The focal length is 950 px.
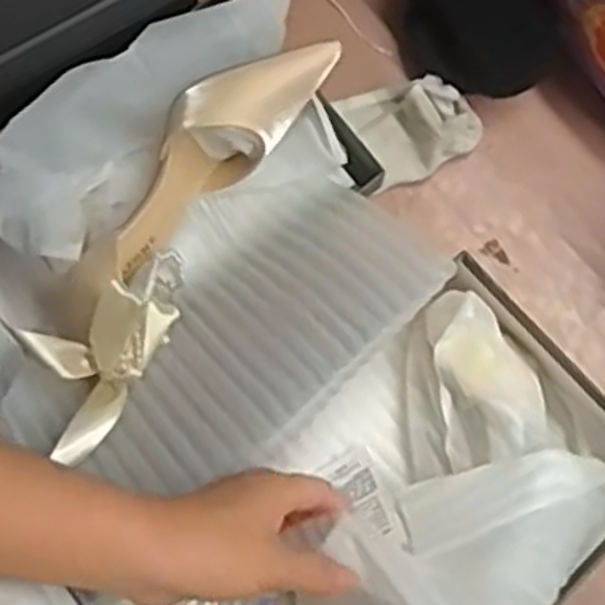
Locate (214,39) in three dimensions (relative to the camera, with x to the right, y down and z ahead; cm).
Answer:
(-5.9, -17.6, 61.8)

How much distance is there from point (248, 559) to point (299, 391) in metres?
0.108

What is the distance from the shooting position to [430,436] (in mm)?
623

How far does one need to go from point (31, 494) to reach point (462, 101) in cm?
39.0

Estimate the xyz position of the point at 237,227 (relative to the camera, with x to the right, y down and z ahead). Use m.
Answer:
(-0.046, -0.054, 0.668)

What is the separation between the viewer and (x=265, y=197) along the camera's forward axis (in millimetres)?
664

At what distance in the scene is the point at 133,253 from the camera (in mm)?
624

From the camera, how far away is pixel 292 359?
578 mm

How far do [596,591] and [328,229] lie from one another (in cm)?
28.8

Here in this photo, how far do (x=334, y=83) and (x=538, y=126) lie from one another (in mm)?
152

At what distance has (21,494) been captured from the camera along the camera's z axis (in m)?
0.442

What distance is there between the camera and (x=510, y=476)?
0.561m

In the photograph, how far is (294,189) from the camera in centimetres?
66.2

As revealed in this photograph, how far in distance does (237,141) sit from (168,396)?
0.546ft

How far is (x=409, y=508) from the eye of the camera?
0.588m

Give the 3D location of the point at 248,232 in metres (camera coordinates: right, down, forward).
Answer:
(-0.038, -0.050, 0.667)

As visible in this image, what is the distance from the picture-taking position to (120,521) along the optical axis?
1.529 ft
